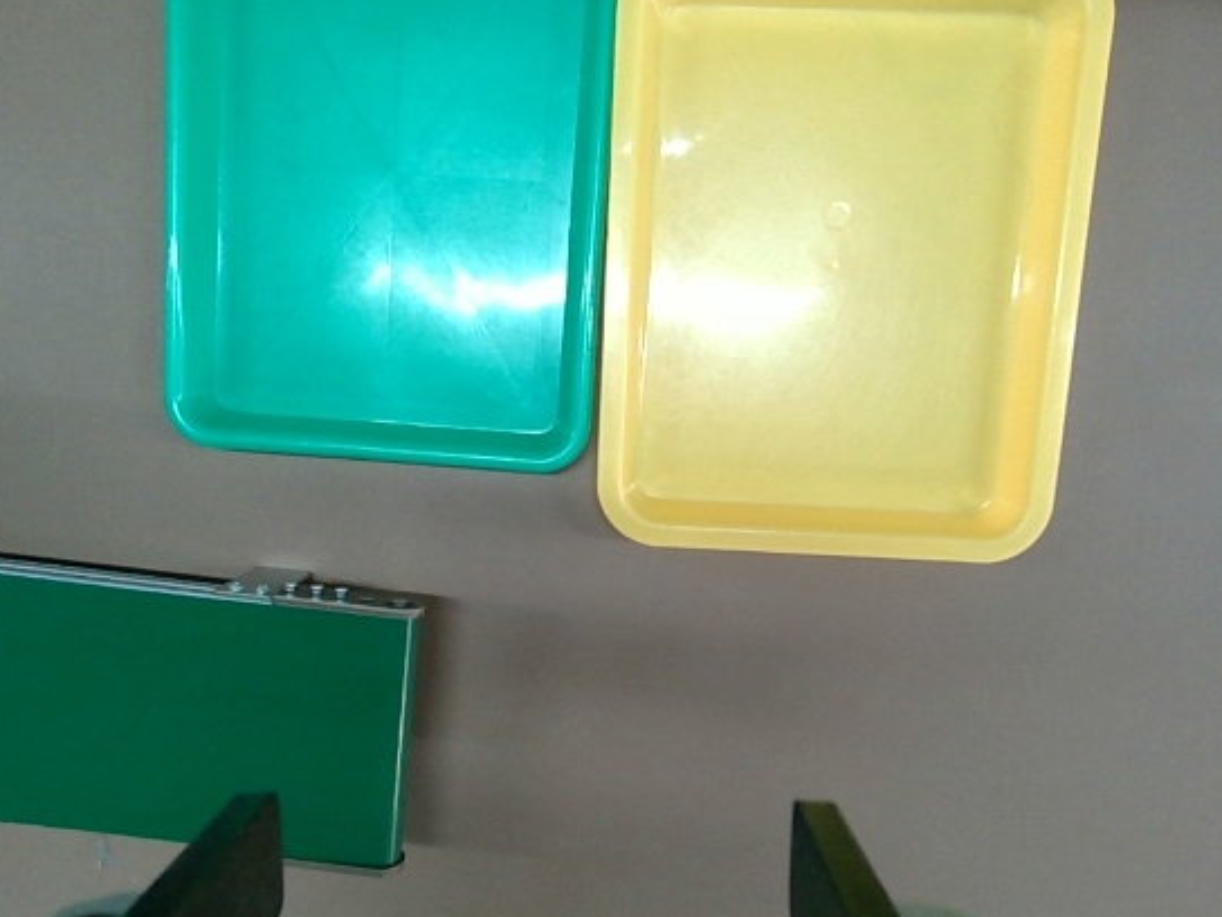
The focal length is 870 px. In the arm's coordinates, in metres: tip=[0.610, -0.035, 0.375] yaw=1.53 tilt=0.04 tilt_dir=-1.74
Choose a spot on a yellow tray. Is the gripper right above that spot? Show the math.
Yellow tray: at (852, 176)
Spot straight below the gripper: (600, 533)
Error right in the image ≈ 0.150 m
Error up in the image ≈ 0.209 m
Image right, in the arm's axes = (cos(yaw), sin(yaw)) = (cos(1.53), sin(1.53)) = (0.041, 0.999)
Image up, in the arm's axes = (-sin(yaw), cos(yaw)) = (-0.999, 0.041)
Move = error right · image right + error up · image up = 0.150 · (0.041, 0.999) + 0.209 · (-0.999, 0.041) = (-0.203, 0.158) m
Goal = tip + move = (0.610, -0.035) + (-0.203, 0.158) = (0.407, 0.123) m
Length of the move = √((-0.203)² + 0.158²) = 0.257 m
Lined up (within 0.02 m)? 0.257 ≥ 0.02, so no
